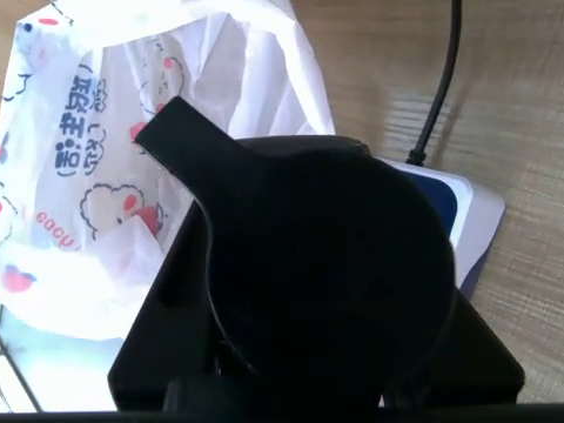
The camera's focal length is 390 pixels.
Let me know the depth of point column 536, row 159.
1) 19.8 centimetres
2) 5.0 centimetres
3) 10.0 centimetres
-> 1)
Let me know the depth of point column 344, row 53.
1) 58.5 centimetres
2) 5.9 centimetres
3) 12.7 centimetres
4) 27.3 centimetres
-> 4)
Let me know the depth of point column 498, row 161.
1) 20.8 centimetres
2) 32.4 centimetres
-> 1)
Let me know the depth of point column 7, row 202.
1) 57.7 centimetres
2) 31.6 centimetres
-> 2)
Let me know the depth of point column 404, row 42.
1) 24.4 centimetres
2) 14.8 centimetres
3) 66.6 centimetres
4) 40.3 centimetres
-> 1)
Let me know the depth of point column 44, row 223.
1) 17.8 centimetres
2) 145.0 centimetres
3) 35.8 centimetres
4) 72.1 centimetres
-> 3)
